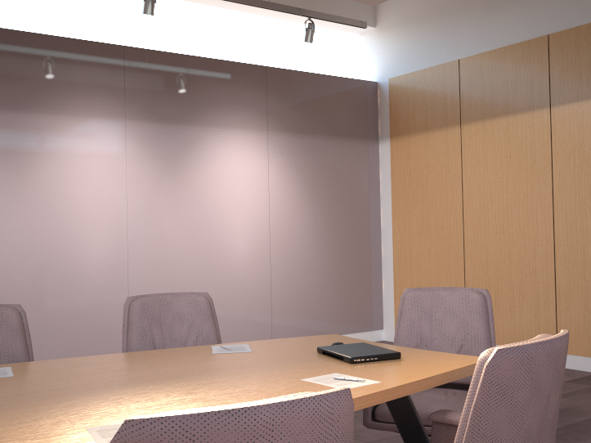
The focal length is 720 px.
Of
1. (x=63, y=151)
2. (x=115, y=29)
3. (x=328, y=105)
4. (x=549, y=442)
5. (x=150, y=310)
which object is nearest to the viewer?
(x=549, y=442)

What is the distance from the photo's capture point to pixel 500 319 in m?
7.05

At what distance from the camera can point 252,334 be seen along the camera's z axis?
743cm

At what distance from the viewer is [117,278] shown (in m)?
6.63

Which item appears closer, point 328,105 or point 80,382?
point 80,382

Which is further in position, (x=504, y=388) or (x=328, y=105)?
(x=328, y=105)

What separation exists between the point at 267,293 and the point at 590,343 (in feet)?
10.4

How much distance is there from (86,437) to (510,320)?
18.9 ft

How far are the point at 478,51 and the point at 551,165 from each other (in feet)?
4.86

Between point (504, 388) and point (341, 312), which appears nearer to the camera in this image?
point (504, 388)

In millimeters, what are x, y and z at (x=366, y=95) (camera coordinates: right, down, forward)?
(828, -1470, 8419)

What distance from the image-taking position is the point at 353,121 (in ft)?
27.2

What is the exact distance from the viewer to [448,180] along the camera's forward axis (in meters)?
7.60

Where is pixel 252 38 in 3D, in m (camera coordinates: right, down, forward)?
(-0.47, -2.00, 7.93)

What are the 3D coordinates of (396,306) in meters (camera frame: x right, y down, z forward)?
(1.16, 0.97, 8.26)

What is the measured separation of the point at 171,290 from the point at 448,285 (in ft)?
9.44

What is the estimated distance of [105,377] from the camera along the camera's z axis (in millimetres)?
2653

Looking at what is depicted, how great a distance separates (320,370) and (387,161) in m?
5.95

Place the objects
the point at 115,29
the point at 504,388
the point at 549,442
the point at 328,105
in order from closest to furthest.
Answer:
the point at 504,388 < the point at 549,442 < the point at 115,29 < the point at 328,105

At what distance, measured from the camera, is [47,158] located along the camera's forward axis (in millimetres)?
6312

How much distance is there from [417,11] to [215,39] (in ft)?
7.37

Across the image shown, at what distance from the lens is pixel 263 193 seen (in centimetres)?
756

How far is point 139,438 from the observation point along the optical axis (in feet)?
4.00
